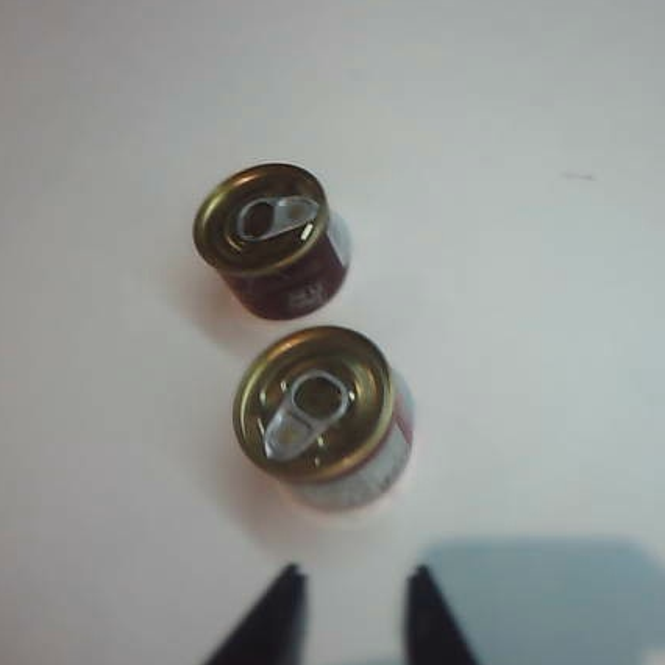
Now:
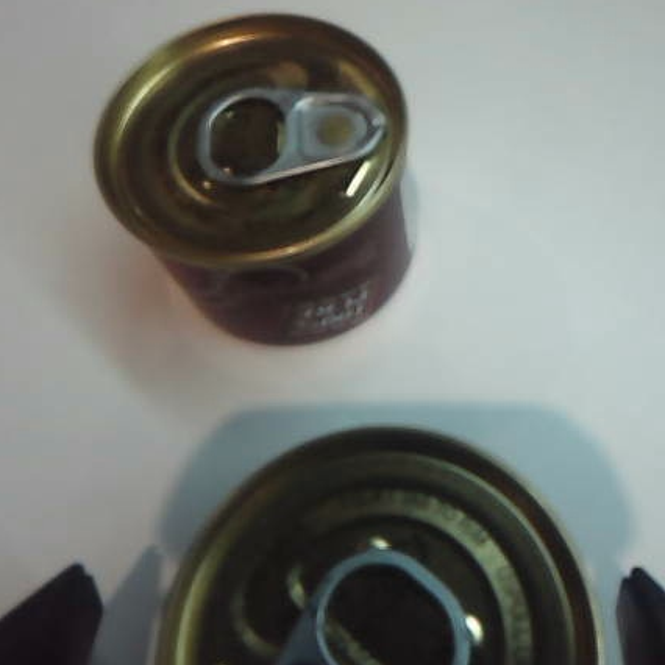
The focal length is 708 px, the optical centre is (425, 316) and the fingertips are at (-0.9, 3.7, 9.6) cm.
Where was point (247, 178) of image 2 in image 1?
[259, 237]
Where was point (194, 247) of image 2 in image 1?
[237, 268]
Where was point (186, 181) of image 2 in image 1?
[233, 242]
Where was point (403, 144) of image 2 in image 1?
[326, 213]
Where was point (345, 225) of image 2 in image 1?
[302, 251]
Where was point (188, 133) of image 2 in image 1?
[232, 221]
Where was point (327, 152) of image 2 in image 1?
[292, 221]
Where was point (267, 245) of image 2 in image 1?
[269, 264]
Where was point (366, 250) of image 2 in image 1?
[315, 264]
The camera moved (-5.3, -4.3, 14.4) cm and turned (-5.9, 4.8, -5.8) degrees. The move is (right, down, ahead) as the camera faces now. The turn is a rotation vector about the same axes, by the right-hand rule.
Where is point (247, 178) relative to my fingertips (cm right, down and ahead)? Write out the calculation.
Same point in image 1: (259, 237)
Lens distortion: too large to triangulate
Depth ~ 12.3 cm
Right of the camera = (x - centre x) * depth / focal length = (247 - 425) * 12.3 / 708 = -3.1 cm
Down from the camera = (y - centre y) * depth / focal length = (178 - 316) * 12.3 / 708 = -2.4 cm
From the fingertips = (right, down, depth) - fingertips = (-3.1, -2.4, 12.3) - (-0.9, 3.7, 9.6) = (-2.2, -6.1, 2.7) cm
Between the fingers? no
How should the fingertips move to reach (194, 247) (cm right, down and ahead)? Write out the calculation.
Same point in image 1: (237, 268)
Lens distortion: small
Corrected for the turn = (237, 268) rotated by (5.9, -4.8, 5.8) degrees = (179, 169)
Parallax in y = 169 - 247 = -78 px
Pixels from centre = 169 - 316 = -147 px
Depth = (focal length * move down - pixels from centre * move ahead) / parallax = (708 * (-4.3) - (-147) * 14.4) / (-78) = (-3044.4 - (-2116.8)) / (-78) = -927.6 / (-78) = 11.9 cm
Right of the camera = (x - centre x) * depth / focal length = (194 - 425) * 11.9 / 708 = -3.9 cm
Down from the camera = (y - centre y) * depth / focal length = (247 - 316) * 11.9 / 708 = -1.2 cm
From the fingertips = (right, down, depth) - fingertips = (-3.9, -1.2, 11.9) - (-0.9, 3.7, 9.6) = (-3.0, -4.9, 2.3) cm
Between the fingers? no
